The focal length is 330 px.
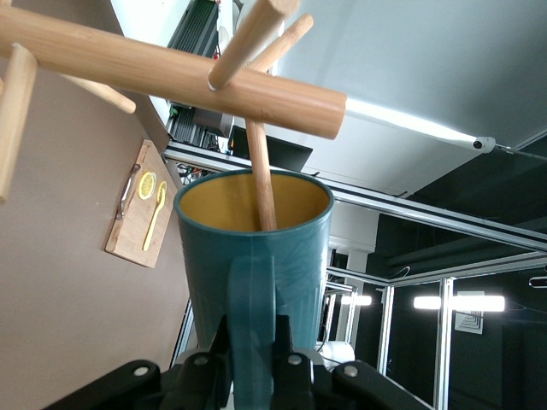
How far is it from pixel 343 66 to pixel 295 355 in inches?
122.48

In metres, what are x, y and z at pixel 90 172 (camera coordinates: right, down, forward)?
(-0.283, -0.054, 0.501)

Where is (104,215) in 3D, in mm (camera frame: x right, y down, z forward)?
(-304, 12, 583)

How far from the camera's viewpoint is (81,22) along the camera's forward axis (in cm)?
40.1

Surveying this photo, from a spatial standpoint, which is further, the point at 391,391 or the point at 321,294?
the point at 321,294

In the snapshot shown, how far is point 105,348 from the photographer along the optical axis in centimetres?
73.6

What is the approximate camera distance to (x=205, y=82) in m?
0.15

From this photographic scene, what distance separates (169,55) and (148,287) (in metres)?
0.93

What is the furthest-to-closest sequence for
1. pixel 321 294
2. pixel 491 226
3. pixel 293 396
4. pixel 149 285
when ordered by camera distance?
pixel 149 285 → pixel 491 226 → pixel 321 294 → pixel 293 396

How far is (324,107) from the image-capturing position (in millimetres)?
156

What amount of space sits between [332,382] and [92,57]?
0.17m

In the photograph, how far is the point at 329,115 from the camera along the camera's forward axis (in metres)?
0.16

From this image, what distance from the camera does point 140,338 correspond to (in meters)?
1.02

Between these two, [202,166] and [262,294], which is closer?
[262,294]

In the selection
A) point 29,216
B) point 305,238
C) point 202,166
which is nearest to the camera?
point 305,238

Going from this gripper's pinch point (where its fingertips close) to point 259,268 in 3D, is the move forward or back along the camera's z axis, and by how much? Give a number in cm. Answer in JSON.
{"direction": "back", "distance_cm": 3.0}

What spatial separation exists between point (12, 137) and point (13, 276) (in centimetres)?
33.8

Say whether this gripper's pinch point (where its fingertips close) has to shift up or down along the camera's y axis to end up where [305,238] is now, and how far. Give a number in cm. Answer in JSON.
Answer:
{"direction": "up", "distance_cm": 4.9}

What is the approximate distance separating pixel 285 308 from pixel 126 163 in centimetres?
56.4

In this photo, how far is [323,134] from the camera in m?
0.17

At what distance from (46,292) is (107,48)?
1.429 feet

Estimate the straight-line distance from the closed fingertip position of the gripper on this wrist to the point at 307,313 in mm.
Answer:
28

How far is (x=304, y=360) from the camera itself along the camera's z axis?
0.12 metres

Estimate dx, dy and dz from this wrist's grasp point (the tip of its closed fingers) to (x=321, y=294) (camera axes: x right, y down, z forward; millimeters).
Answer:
(35, -16, 13)

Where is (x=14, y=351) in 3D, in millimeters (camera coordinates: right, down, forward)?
(-334, 183, 420)

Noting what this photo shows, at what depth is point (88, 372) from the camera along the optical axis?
675 mm

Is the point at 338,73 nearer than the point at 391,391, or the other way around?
the point at 391,391
